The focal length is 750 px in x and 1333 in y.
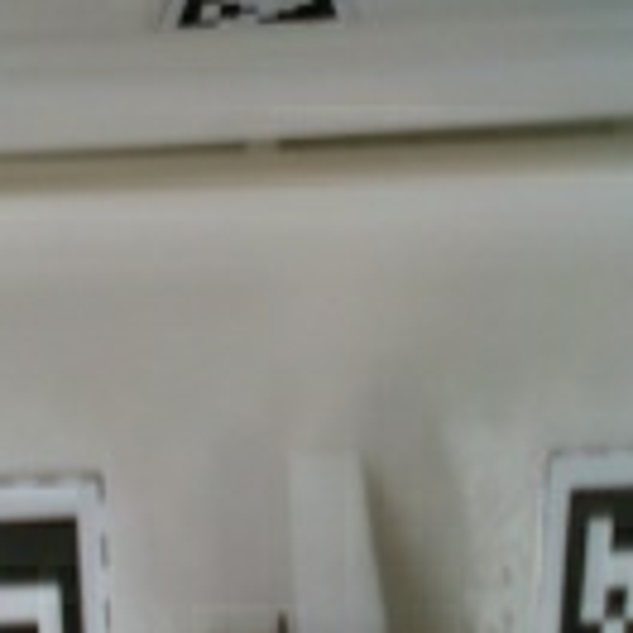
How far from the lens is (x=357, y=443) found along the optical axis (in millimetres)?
73

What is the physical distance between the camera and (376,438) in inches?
2.89

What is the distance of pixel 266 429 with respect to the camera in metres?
0.072

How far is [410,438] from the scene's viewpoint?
0.241 ft

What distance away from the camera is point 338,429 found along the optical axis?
7.3cm

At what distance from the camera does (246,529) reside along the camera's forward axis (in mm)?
74

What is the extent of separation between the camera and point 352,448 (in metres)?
0.073

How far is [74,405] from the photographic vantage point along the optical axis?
7.0cm
